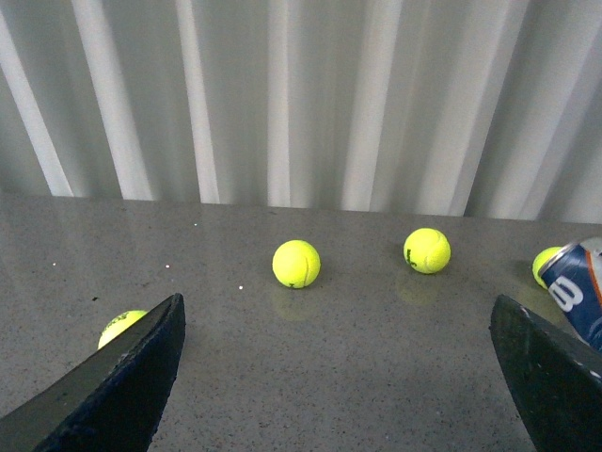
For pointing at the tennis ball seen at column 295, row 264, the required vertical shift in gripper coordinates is down.
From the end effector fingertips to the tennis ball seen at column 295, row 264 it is 16.0 inches.
